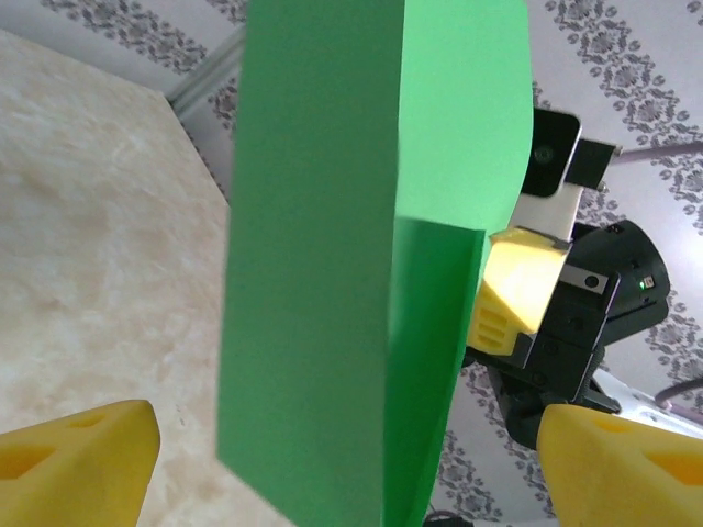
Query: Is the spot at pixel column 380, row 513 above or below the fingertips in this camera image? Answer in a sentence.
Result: The spot at pixel column 380, row 513 appears below the fingertips in the camera image.
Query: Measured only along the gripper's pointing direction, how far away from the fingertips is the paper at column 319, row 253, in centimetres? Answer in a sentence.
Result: Looking down the gripper's axis, the fingertips are behind the paper at column 319, row 253 by 1.6 cm.
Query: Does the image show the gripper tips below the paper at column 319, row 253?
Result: Yes.
